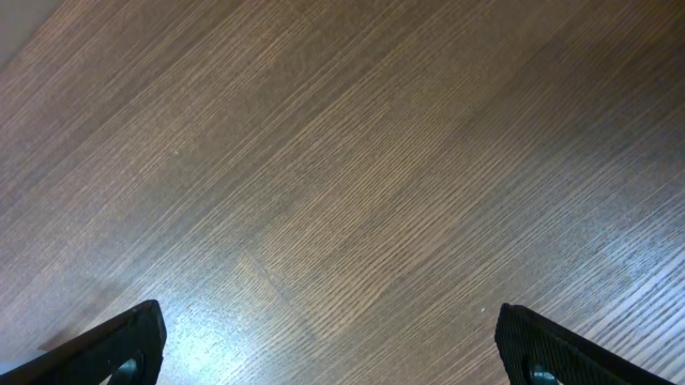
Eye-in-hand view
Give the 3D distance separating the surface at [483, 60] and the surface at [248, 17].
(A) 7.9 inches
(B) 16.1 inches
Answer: A
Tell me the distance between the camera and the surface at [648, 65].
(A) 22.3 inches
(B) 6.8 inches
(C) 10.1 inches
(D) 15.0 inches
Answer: C
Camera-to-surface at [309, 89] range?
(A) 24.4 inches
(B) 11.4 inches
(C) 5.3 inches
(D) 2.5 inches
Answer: B
